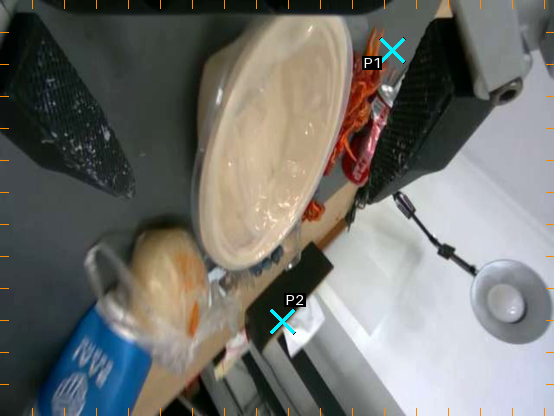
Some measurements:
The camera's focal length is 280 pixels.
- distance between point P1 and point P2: 466 millimeters
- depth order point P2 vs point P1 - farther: point P2
